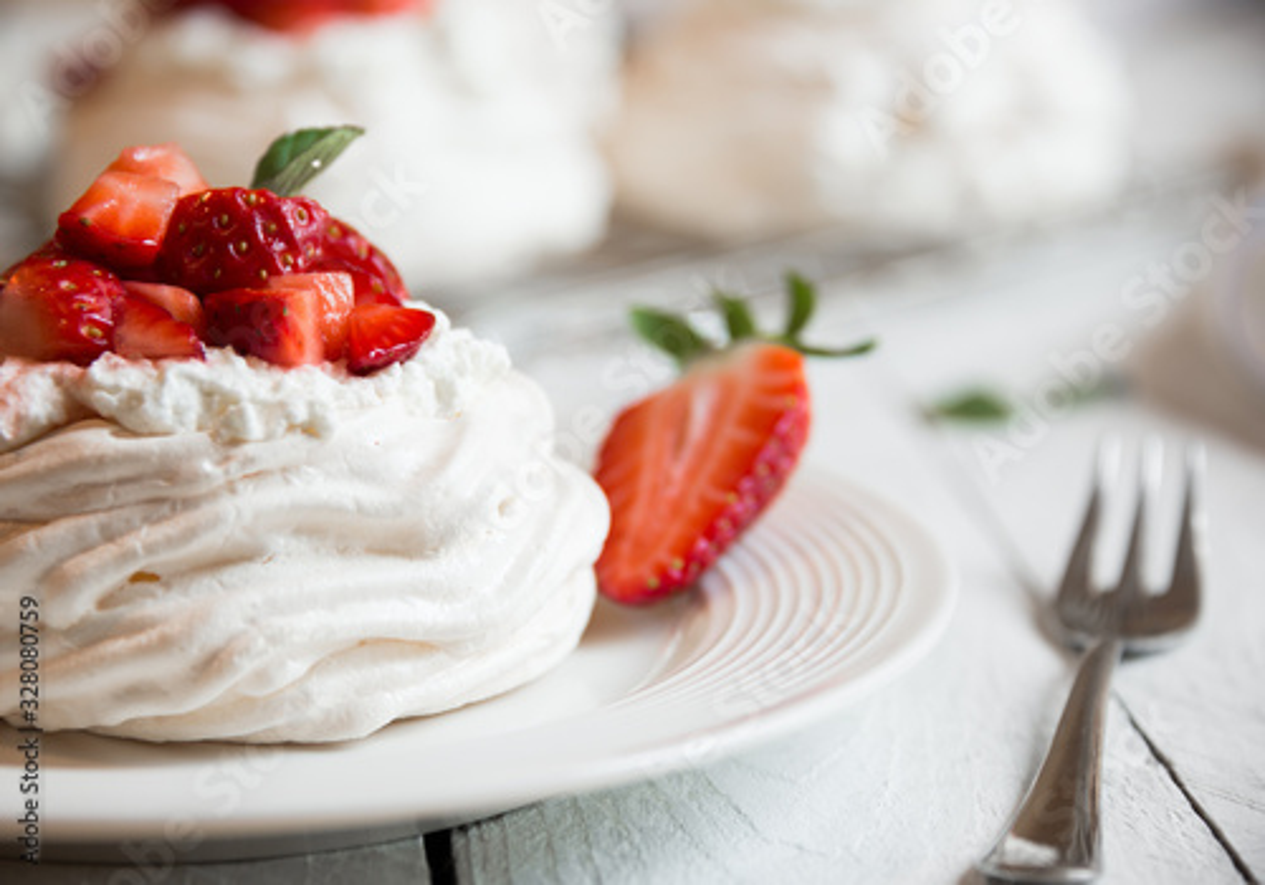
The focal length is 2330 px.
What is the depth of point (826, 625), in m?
0.260
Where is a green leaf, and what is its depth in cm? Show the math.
Pixel: (302, 158)
Edge pixels: (251, 185), (357, 127)
Size in the image = sqrt((357 - 251)**2 + (185 - 127)**2) = 121 px
Real size ~ 1.3 cm
Distance from the camera = focal length * real size / size in the image = 2330 * 1.3 / 121 = 25.0 cm
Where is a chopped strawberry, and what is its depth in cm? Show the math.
Pixel: (702, 451)
Edge pixels: (616, 600), (798, 279)
Size in the image = sqrt((798 - 616)**2 + (600 - 279)**2) = 369 px
Real size ~ 4.4 cm
Distance from the camera = focal length * real size / size in the image = 2330 * 4.4 / 369 = 27.8 cm
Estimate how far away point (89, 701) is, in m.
0.232
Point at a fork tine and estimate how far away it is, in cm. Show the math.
Pixel: (1190, 537)
Edge pixels: (1185, 610), (1195, 446)
Size in the image = sqrt((1195 - 1185)**2 + (610 - 446)**2) = 164 px
Real size ~ 2.1 cm
Distance from the camera = focal length * real size / size in the image = 2330 * 2.1 / 164 = 29.8 cm
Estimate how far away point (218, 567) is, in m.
0.236
